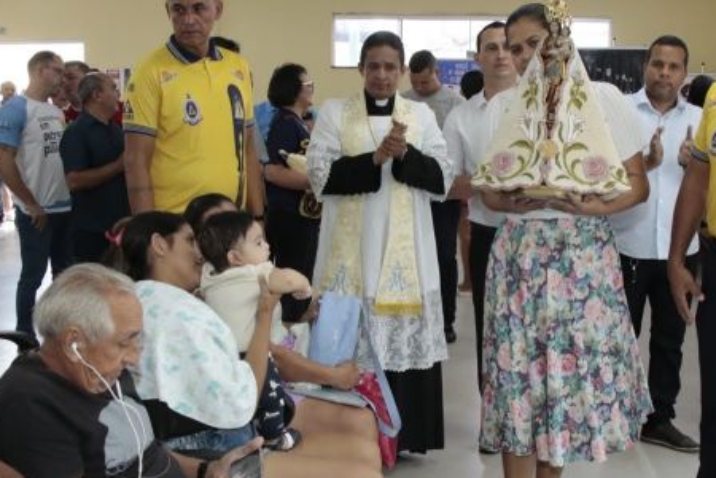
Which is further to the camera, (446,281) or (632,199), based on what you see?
(446,281)

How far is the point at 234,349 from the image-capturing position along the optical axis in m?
2.14

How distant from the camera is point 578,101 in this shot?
2635 mm

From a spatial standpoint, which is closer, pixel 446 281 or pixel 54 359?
pixel 54 359

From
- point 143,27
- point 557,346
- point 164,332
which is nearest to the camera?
point 164,332

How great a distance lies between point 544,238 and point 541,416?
502 mm

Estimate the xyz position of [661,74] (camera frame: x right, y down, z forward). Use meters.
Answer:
(1.15, -0.62, 3.62)

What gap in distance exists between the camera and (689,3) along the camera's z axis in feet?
35.7

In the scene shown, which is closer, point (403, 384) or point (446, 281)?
point (403, 384)

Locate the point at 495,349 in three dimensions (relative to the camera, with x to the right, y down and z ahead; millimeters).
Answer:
(391, 315, 2734)

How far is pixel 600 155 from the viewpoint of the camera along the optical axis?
261cm

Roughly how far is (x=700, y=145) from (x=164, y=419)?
1.61 meters

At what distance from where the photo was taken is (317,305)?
9.33ft

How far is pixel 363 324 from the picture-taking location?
115 inches

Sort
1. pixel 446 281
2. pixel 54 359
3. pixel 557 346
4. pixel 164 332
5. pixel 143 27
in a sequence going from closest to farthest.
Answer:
pixel 54 359, pixel 164 332, pixel 557 346, pixel 446 281, pixel 143 27

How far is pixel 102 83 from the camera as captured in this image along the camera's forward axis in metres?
4.18

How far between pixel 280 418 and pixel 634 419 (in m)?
1.03

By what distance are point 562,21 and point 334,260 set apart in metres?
1.14

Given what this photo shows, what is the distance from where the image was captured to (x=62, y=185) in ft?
16.1

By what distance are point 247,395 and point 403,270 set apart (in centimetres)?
120

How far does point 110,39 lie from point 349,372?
10.1 metres

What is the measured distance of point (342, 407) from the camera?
265 centimetres

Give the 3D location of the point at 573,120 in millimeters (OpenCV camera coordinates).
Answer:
(591, -325, 2638)
